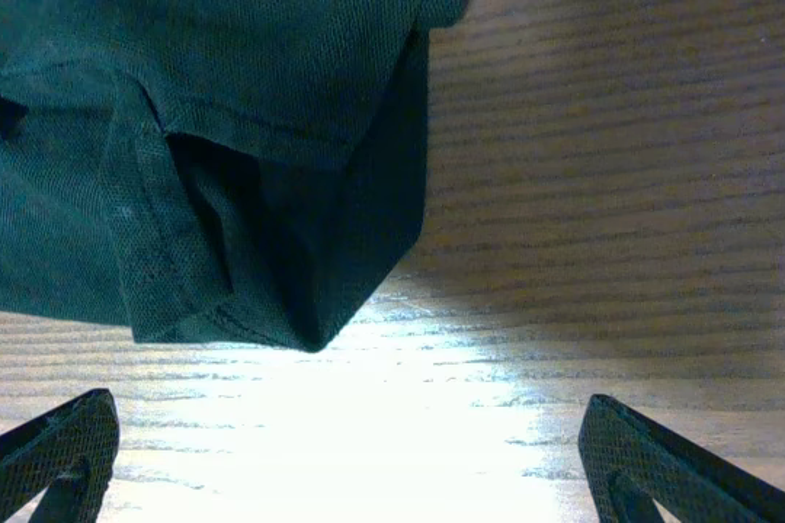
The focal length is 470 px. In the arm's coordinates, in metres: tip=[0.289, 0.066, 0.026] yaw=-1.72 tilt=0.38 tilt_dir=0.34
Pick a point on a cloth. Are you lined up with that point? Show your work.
Cloth: pixel (156, 151)
Spot straight below the gripper: (373, 369)
Gap right in the picture ≈ -0.052 m
Gap up in the picture ≈ 0.059 m
Picture right, in the arm's axes = (cos(yaw), sin(yaw)) = (cos(-1.72), sin(-1.72)) = (-0.149, -0.989)
Picture up, in the arm's axes = (-sin(yaw), cos(yaw)) = (0.989, -0.149)
Move = gap right × picture right + gap up × picture up = -0.052 × (-0.149, -0.989) + 0.059 × (0.989, -0.149) = (0.066, 0.043) m
Target = tip + move = (0.289, 0.066) + (0.066, 0.043) = (0.355, 0.109) m
Distance to move = √(0.066² + 0.043²) = 0.079 m
Lined up (within 0.02 m)? 0.079 ≥ 0.02, so no
